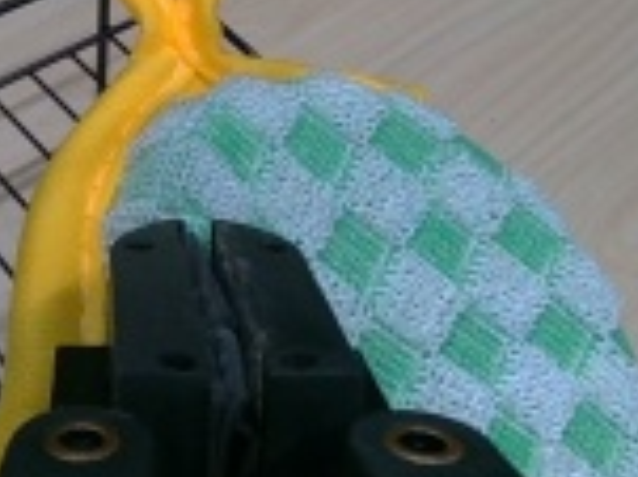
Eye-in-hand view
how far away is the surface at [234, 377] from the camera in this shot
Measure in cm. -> The surface at [234, 377] sits 8.8 centimeters from the camera.
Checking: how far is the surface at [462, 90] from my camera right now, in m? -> The depth of the surface at [462, 90] is 0.397 meters.
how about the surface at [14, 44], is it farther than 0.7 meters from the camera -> nope
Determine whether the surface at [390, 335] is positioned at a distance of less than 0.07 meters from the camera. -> nope
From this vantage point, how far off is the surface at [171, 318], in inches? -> Along the camera's viewing axis, the surface at [171, 318] is 3.5 inches out.
